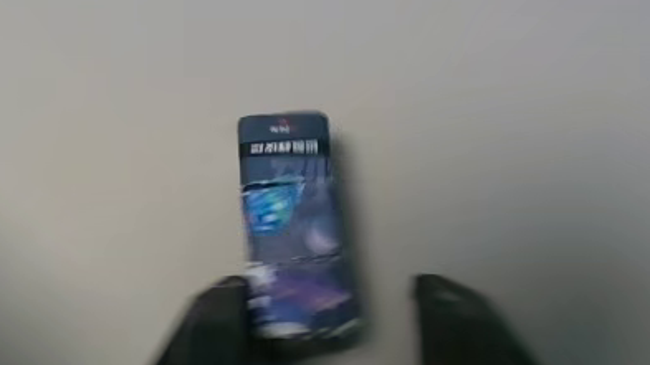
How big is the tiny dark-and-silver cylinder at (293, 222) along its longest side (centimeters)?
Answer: Maybe 4.0 centimeters.
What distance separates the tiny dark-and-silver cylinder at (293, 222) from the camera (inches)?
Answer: The depth is 4.0 inches.
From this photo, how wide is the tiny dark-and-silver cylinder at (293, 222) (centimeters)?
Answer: Just about 1.6 centimeters.
